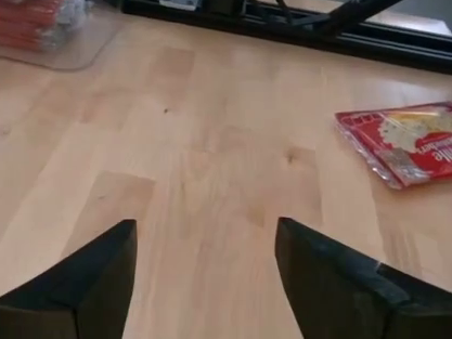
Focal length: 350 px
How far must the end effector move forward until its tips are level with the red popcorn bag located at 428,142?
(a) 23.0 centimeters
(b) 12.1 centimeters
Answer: a
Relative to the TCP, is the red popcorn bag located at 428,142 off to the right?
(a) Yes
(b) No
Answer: a
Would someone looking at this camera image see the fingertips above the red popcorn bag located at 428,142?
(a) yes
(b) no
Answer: b
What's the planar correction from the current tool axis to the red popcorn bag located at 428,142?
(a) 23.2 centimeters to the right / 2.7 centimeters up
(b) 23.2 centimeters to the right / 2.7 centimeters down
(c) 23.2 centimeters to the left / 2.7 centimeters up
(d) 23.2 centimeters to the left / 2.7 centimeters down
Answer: b
